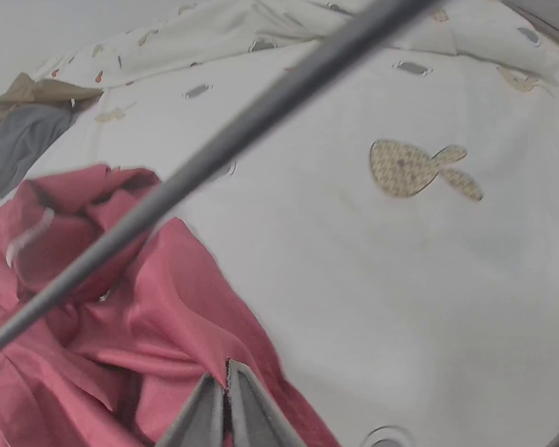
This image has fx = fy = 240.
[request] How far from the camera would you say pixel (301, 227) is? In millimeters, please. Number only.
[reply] 155
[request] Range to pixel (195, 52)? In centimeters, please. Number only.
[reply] 40.4
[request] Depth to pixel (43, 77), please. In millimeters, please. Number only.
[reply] 714
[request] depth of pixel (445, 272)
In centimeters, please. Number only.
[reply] 12.3
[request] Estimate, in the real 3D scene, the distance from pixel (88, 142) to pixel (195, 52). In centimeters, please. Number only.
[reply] 26.4
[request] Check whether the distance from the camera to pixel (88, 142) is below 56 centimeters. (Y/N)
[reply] Y
